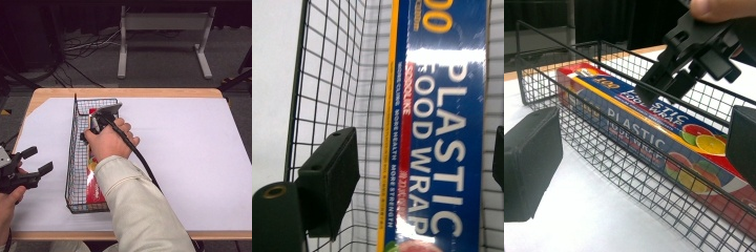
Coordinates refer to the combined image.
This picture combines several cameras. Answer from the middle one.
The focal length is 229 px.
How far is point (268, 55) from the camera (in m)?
0.231
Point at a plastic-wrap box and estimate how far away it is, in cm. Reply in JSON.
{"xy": [437, 126], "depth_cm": 11.1}
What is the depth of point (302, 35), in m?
0.124
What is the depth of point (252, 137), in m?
0.226
